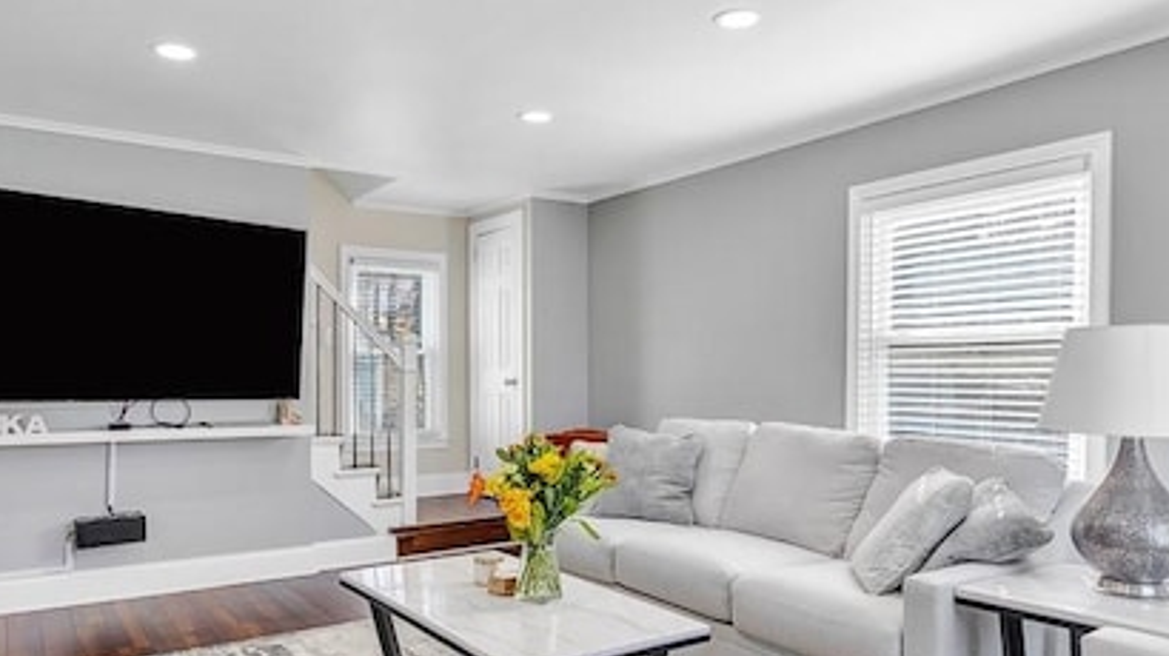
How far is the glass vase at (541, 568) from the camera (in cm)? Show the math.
Endpoints: (543, 541), (543, 604)
Physical span ≈ 20.9 cm
Span in pixels = 604 - 541 = 63 px
Focal length ≈ 880 px
Distance from the camera = focal length · physical span / span in pixels = 880 · 20.9 / 63 = 291.9 cm
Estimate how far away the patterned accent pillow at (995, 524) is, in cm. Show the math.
Endpoints: (922, 567), (1053, 532)
Physical span ≈ 42.7 cm
Span in pixels = √((1053 - 922)² + (567 - 532)²) = 136 px
Distance from the camera = focal length · physical span / span in pixels = 880 · 42.7 / 136 = 276.3 cm
